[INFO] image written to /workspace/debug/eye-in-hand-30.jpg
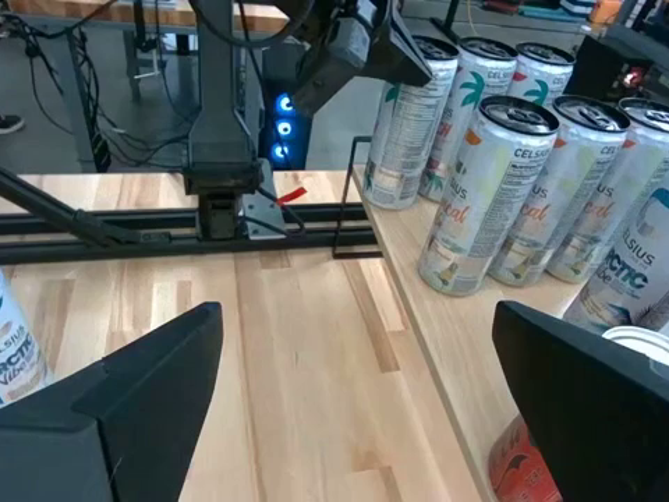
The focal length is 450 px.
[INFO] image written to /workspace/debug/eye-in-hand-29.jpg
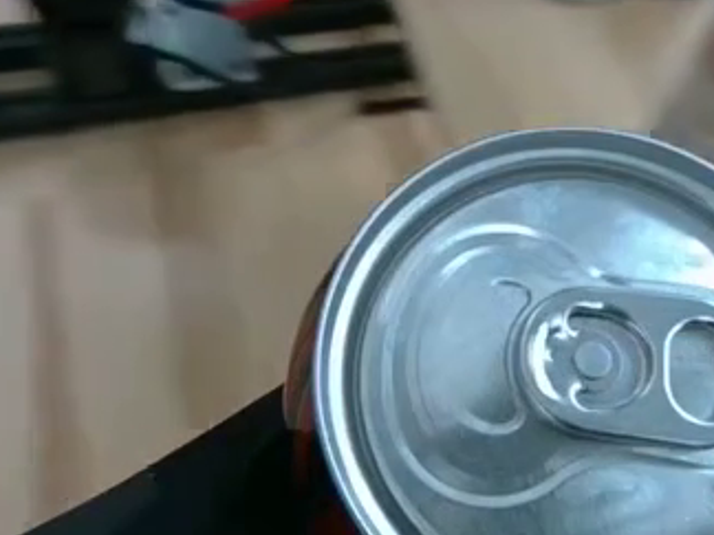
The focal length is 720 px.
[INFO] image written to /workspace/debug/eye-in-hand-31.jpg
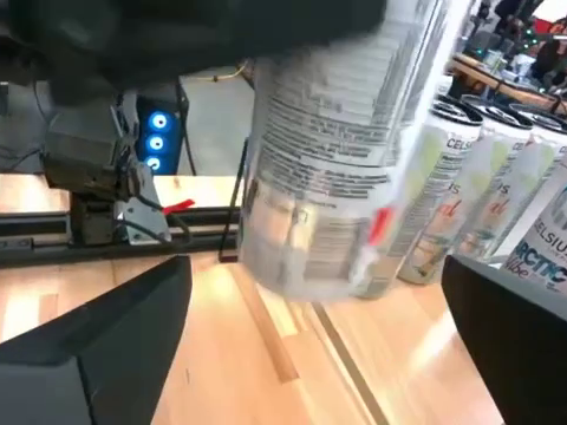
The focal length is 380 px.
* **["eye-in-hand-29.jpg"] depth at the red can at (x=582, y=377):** 6.5 cm
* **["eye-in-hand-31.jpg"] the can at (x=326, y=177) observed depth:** 12.0 cm
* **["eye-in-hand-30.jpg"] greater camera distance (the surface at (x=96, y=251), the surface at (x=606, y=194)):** the surface at (x=96, y=251)
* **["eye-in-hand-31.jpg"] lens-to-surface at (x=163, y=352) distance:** 8.9 cm
